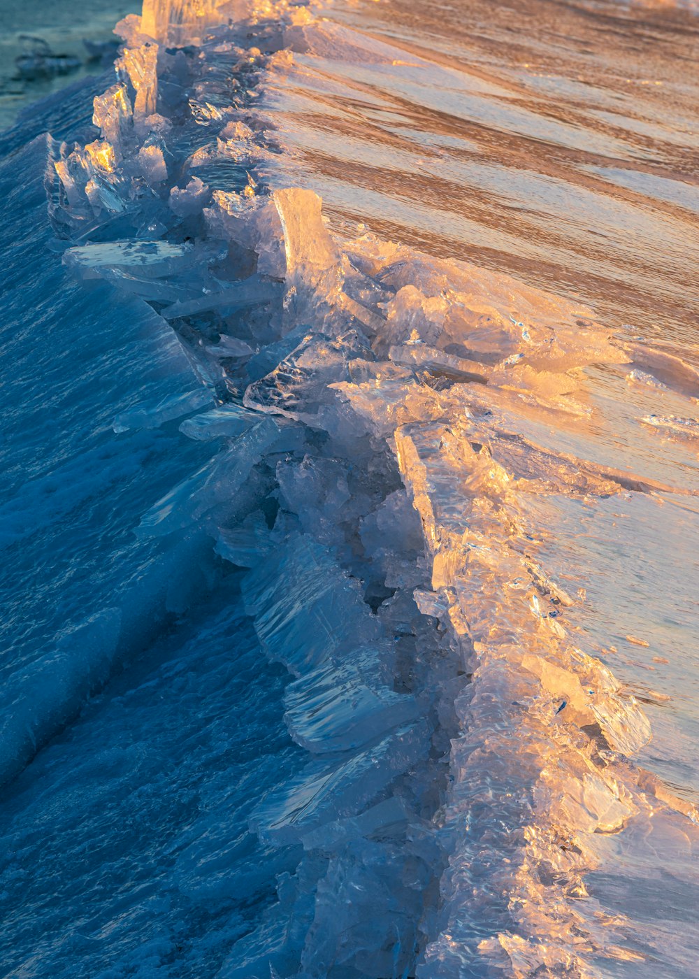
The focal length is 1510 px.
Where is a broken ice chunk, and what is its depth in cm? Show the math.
Position in the image: (337, 787)
Edge pixels: (256, 830), (427, 736)
Apparent size = sqrt((427 - 256)^2 + (830 - 736)^2) = 195 px
Physical size: about 42.0 cm
Depth = focal length * physical size / apparent size = 1510 * 42.0 / 195 = 325.2 cm
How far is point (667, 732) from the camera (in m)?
3.244
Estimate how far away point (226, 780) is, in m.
3.618
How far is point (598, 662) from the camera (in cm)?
332.0
